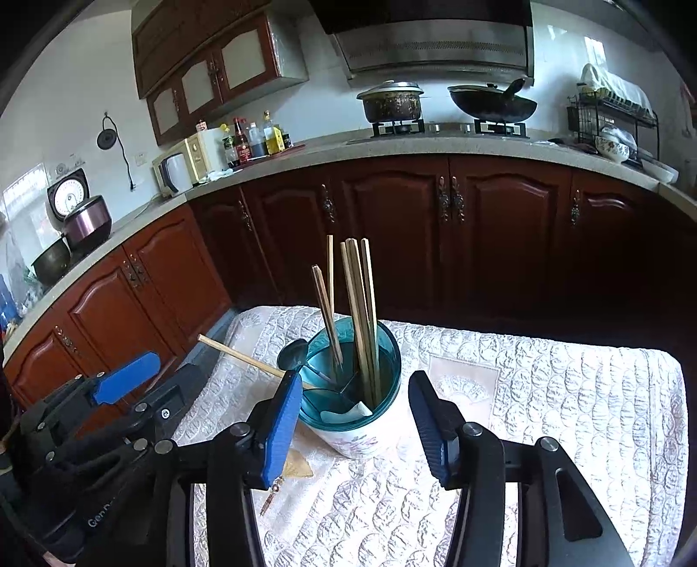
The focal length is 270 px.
In the depth comparison of the dark ladle @ (293, 354) and the holder @ (353, 432), the closer one is the holder.
Relative to the camera, the pale quilted cloth @ (545, 393) sits at a depth of 28 cm.
When point (329, 476) and point (256, 217) are compared by distance to the camera, the closer is point (329, 476).
Of point (464, 459) and point (286, 244), the more remote from the camera is point (286, 244).
Between point (160, 116) and point (390, 119), the greater distance from the camera belongs to point (160, 116).
